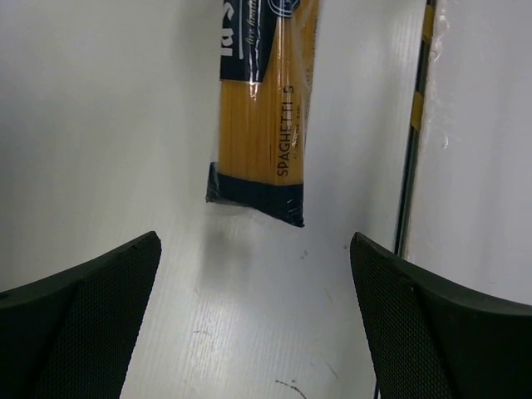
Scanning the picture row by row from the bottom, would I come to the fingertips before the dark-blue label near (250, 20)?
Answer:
Yes
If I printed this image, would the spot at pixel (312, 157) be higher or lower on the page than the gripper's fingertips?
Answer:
Higher
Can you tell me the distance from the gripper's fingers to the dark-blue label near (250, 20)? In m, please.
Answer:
Approximately 0.129 meters
